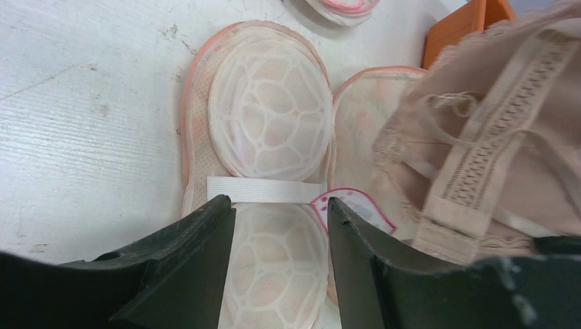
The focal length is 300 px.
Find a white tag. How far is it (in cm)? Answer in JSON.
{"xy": [353, 198], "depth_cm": 35.0}
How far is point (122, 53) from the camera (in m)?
0.231
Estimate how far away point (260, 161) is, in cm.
28.8
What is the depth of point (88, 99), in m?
0.215
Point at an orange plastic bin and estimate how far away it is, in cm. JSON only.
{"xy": [481, 13], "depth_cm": 42.7}
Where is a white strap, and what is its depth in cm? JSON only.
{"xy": [246, 190], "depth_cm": 27.2}
